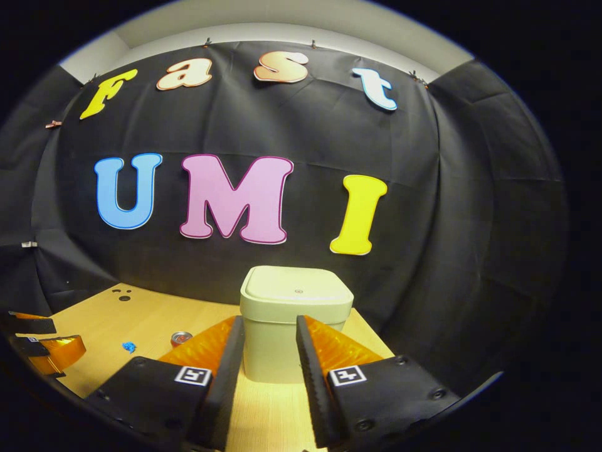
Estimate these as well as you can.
Judging by eye, the small blue crumpled paper located at (128, 346) is 30.2 centimeters from the camera.
The segment joining the bin located at (269, 342) and the small blue crumpled paper located at (128, 346) has a length of 43.7 centimeters.
The estimated depth of the surface at (397, 125) from the camera is 62.2 centimeters.
In the real scene, the surface at (217, 329) and the surface at (154, 145) are separated by 70.1 centimeters, point to point.
The estimated depth of the surface at (323, 290) from the camera is 34.6 centimeters.
The depth of the bin located at (269, 342) is 30.2 centimeters.
The surface at (295, 160) is more remote from the camera than the surface at (217, 329) by 49.2 centimeters.
In this image, the depth of the surface at (154, 145) is roughly 50.0 centimeters.
